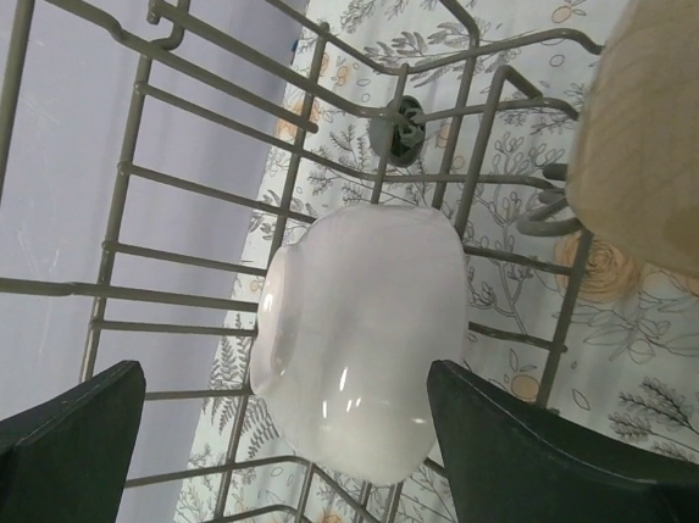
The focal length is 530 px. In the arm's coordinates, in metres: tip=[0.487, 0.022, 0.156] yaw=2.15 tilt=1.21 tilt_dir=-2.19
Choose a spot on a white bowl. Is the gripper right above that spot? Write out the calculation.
White bowl: pixel (365, 287)
Where the gripper would land: (351, 368)
Error right in the image ≈ 0.005 m
Error up in the image ≈ 0.026 m
Image right, in the arm's axes = (cos(yaw), sin(yaw)) = (cos(2.15), sin(2.15)) = (-0.547, 0.837)
Image up, in the arm's axes = (-sin(yaw), cos(yaw)) = (-0.837, -0.547)
Move = error right × image right + error up × image up = 0.005 × (-0.547, 0.837) + 0.026 × (-0.837, -0.547) = (-0.024, -0.010) m
New position = tip + move = (0.487, 0.022) + (-0.024, -0.010) = (0.463, 0.012) m
Length of the move = √((-0.024)² + (-0.010)²) = 0.026 m
Lined up (within 0.02 m)? 0.026 ≥ 0.02, so no
